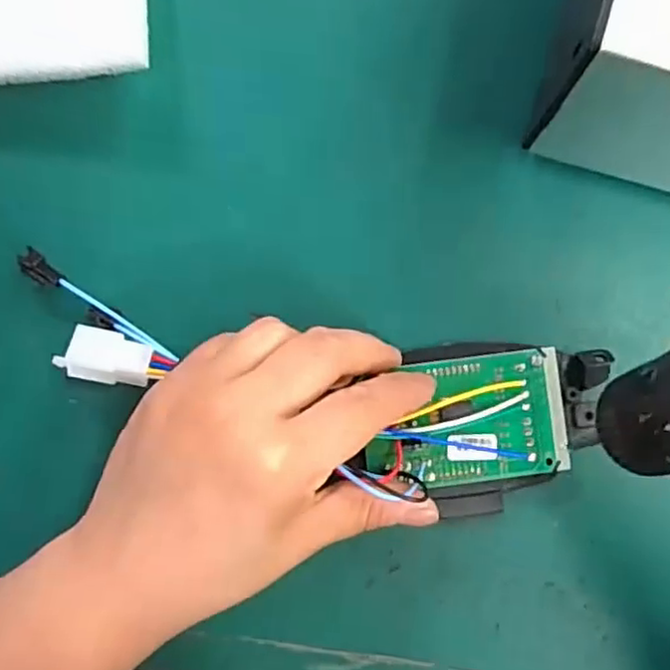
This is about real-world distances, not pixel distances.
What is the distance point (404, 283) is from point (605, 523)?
0.133m

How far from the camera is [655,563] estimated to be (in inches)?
10.26

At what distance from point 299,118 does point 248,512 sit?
169 mm

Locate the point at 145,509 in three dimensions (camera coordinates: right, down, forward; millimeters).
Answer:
(-62, 59, 214)

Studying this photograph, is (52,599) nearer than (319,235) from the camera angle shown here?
Yes

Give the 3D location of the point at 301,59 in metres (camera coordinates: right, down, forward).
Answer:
(-0.013, -0.112, 0.291)

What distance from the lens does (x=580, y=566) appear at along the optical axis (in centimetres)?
26.5

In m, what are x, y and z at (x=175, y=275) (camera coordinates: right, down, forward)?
(-0.065, -0.022, 0.280)

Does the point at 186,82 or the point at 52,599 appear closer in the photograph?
the point at 52,599

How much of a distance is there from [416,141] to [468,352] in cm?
9.2

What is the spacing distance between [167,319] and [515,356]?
0.144 metres

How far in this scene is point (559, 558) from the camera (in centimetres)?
26.5

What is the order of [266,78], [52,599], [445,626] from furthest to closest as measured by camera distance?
[266,78], [445,626], [52,599]

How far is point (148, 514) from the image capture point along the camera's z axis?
0.212 m

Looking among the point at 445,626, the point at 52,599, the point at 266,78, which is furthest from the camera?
the point at 266,78

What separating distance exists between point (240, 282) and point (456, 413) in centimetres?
10.7

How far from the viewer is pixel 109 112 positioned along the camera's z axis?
0.924 ft

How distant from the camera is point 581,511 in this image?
264mm

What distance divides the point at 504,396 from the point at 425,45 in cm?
14.9

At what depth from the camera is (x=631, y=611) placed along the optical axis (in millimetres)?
262

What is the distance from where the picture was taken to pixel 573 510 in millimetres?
264

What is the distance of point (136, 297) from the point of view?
0.903ft

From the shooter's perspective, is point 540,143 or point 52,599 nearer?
point 52,599
